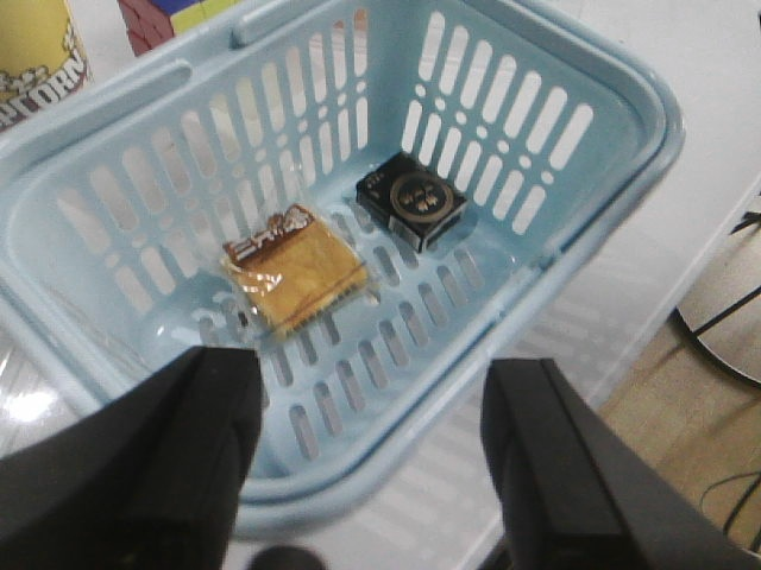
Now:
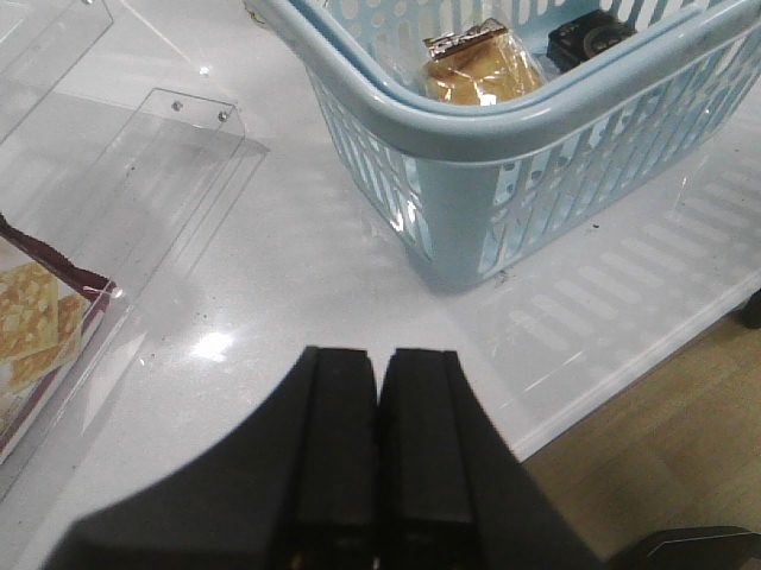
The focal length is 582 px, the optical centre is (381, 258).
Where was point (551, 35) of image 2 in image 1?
[358, 185]
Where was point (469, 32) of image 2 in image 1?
[272, 228]
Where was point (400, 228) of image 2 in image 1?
hidden
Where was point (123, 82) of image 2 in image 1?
out of view
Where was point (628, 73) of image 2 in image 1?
[443, 412]
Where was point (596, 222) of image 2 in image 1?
hidden
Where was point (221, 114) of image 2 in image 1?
out of view
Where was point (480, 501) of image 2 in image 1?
on the gripper
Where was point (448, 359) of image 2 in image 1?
on the gripper
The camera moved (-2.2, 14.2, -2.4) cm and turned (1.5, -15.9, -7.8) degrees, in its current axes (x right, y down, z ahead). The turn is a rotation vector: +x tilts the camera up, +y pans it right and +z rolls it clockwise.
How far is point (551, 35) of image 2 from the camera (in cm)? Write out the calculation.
Match in image 1: (358, 185)
Lens distortion: small
Without the rotation = (358, 185) rotated by (-1.5, 15.9, 7.8) degrees = (531, 207)
Parallax in y = 207 - 35 = 172 px
Pixels from centre = 207 - 258 = -51 px
Depth = (focal length * move down - pixels from centre * move ahead) / parallax = (582 * 14.2 - (-51) * (-2.4)) / 172 = (8264.4 - 122.4) / 172 = 8142 / 172 = 47.3 cm
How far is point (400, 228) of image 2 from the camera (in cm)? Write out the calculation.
Match in image 1: hidden, so can't triangulate
Depth: about 40.0 cm
